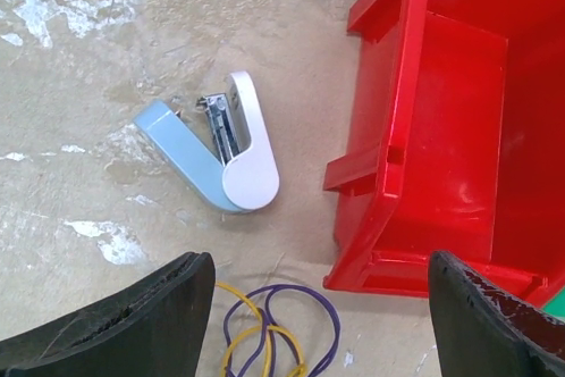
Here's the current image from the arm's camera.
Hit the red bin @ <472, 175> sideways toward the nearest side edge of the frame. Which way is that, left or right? right
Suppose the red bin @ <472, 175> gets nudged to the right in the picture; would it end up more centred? no
